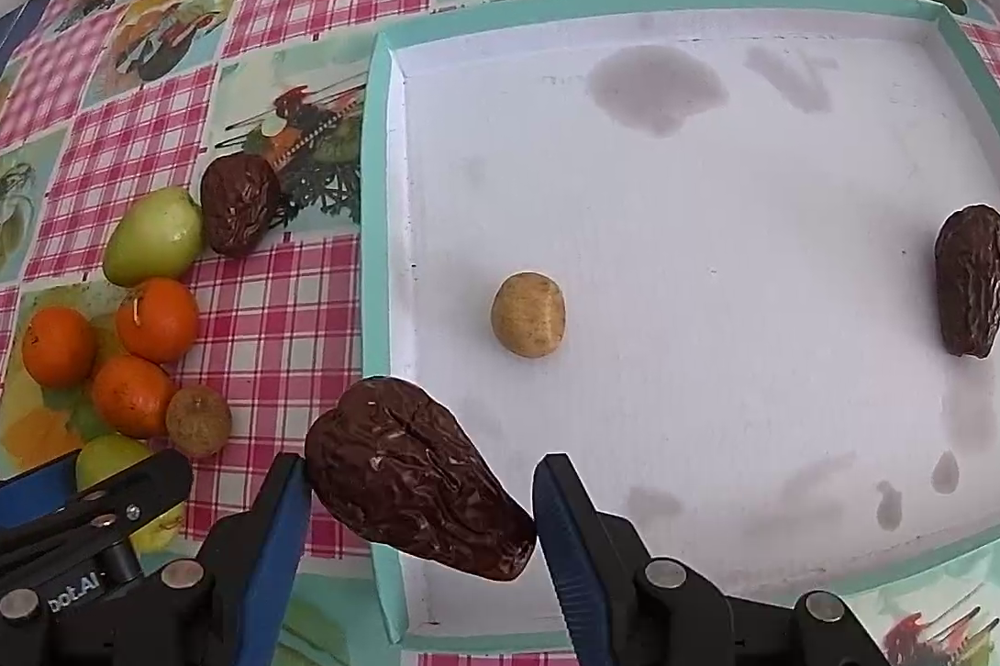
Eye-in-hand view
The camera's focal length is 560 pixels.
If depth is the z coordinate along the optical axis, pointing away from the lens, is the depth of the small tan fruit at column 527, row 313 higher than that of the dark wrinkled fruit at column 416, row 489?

yes

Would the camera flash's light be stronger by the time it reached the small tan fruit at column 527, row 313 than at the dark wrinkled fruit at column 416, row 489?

no

